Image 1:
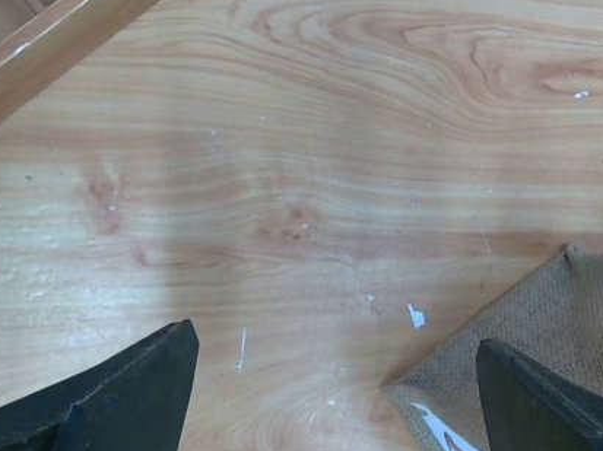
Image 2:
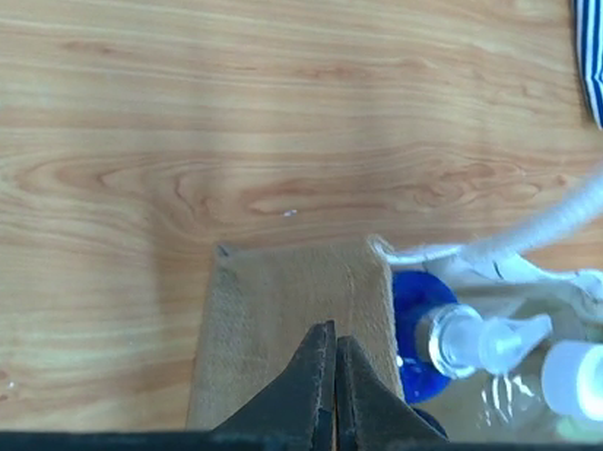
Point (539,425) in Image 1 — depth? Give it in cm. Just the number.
9.8
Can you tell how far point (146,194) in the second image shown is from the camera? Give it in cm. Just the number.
32.0
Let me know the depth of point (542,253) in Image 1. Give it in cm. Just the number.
31.6
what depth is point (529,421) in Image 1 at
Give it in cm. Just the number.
10.3
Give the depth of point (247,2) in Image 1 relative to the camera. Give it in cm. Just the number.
28.8
